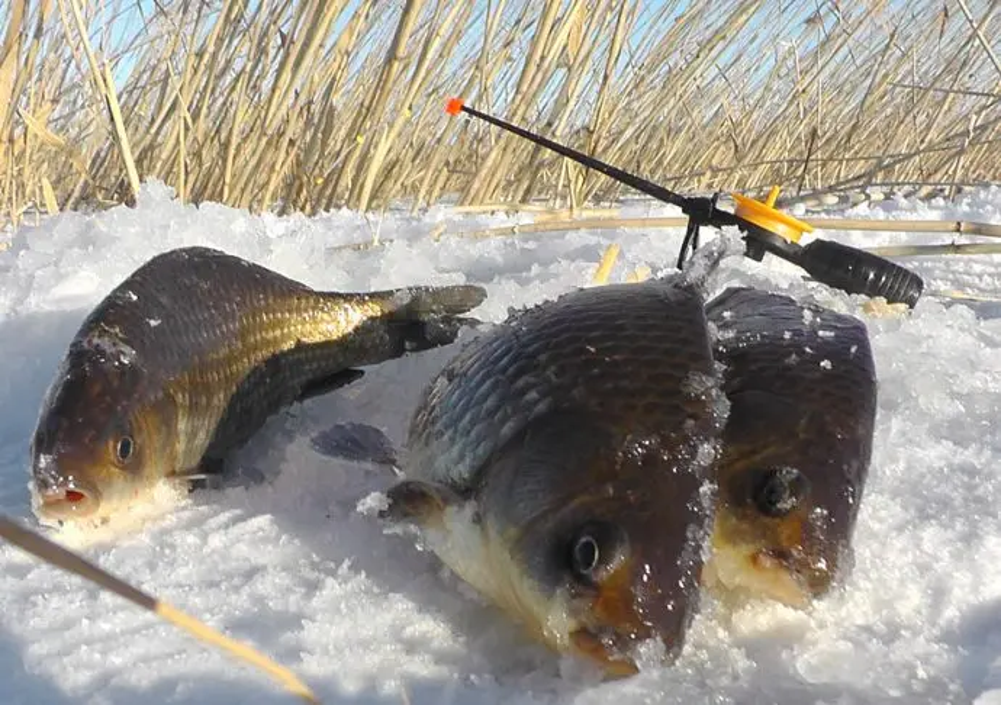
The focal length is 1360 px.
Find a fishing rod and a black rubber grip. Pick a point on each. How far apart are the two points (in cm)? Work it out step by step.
Fishing rod: pixel (750, 225), depth ≈ 63.2 cm
Black rubber grip: pixel (859, 271), depth ≈ 64.1 cm
Difference in the image plane ≈ 5.7 cm
Depth difference = 64.1 - 63.2 = 0.9 cm
Total distance = sqrt(difference in the image plane^2 + depth difference^2) = sqrt(5.7^2 + 0.9^2) = 5.8 cm
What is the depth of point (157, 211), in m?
0.747
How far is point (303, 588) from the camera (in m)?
0.470
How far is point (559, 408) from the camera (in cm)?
45.8
